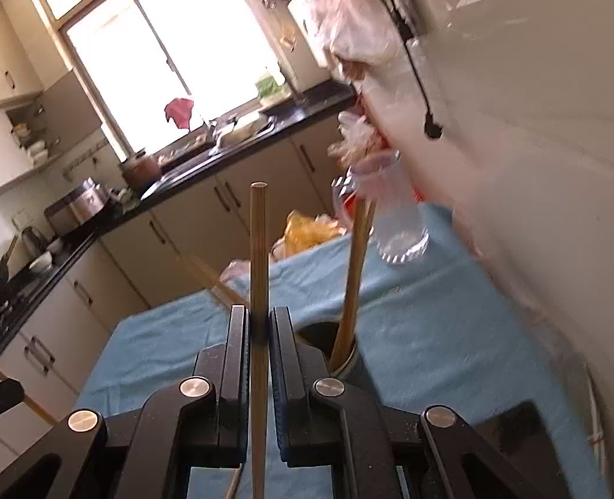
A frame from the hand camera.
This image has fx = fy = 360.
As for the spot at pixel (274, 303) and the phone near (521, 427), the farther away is the spot at pixel (274, 303).
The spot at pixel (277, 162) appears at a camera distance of 59 inches.
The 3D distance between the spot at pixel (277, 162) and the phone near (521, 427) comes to 55 inches.
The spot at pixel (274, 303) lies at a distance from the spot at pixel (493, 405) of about 15 inches.
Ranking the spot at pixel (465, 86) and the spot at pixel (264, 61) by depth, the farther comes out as the spot at pixel (264, 61).
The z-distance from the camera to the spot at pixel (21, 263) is 60 inches.
